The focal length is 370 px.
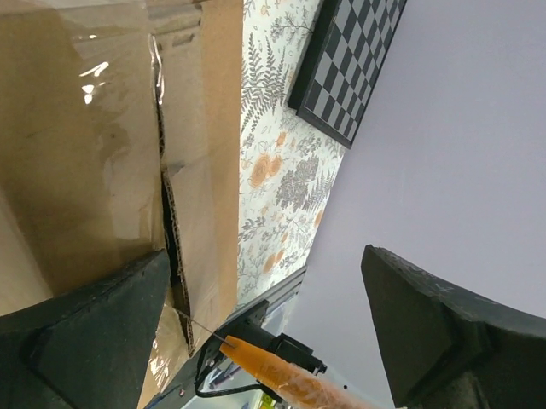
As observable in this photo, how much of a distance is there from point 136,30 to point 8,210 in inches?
2.24

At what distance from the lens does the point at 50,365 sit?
70 millimetres

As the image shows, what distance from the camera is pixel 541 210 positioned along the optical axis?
67.1 centimetres

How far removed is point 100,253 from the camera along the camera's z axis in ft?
0.380

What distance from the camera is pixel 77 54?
0.087m

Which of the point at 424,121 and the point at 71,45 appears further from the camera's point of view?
the point at 424,121

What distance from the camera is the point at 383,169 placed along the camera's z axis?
2.579 feet

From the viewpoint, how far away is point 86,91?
0.304 ft

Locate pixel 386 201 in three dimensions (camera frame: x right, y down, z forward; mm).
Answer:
(244, -6, 789)

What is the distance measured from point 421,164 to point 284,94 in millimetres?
423

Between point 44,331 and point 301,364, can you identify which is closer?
point 44,331

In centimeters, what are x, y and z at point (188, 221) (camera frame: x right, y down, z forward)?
(-3.5, 0.7, 15.2)

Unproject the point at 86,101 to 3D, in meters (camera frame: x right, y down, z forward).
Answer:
(-0.048, -0.026, 0.093)

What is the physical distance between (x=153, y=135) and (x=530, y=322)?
11.1cm

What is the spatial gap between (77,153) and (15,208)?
2.0 cm

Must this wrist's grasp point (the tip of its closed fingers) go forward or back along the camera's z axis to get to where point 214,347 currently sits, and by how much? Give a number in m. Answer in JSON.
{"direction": "forward", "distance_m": 0.382}

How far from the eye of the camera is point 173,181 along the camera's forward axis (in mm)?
135

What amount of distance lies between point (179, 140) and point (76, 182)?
41 mm

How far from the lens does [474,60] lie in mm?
695

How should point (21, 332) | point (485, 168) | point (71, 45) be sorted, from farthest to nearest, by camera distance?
point (485, 168) > point (71, 45) > point (21, 332)

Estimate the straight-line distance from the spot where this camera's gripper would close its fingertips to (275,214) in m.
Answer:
0.426

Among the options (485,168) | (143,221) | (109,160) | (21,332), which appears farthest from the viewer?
(485,168)

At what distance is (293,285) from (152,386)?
0.678m

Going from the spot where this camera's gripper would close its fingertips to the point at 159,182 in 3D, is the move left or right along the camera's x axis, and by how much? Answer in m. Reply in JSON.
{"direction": "left", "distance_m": 0.036}

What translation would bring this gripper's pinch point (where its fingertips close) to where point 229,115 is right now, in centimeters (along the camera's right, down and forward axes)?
(-1.5, -5.8, 0.7)

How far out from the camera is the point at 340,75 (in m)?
0.535

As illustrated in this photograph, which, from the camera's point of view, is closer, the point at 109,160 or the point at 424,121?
the point at 109,160
